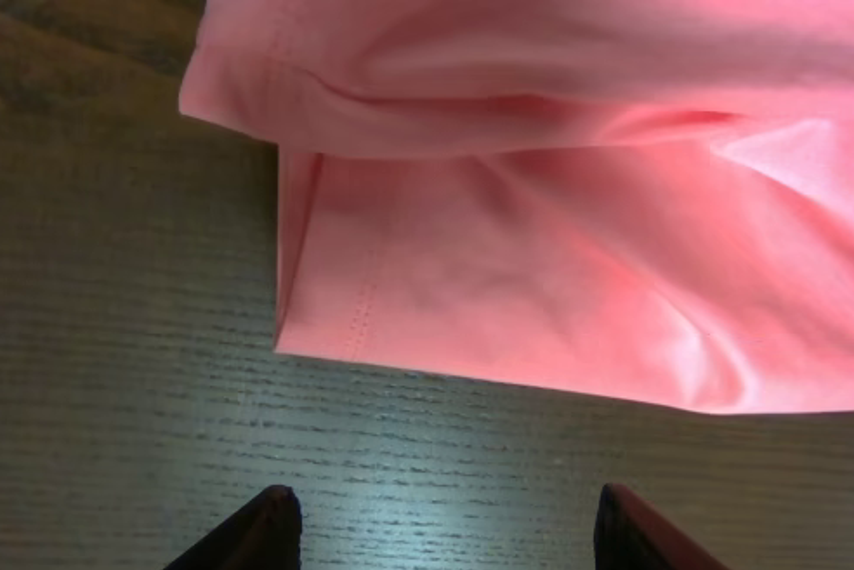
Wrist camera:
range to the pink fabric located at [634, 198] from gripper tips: 96 millimetres
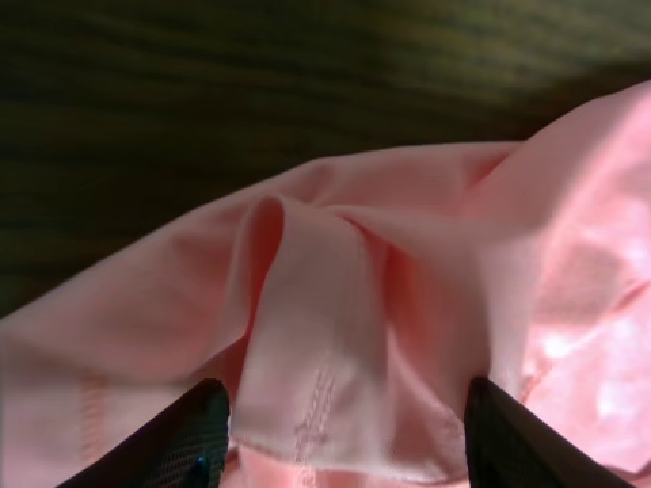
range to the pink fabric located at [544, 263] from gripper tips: 59 millimetres
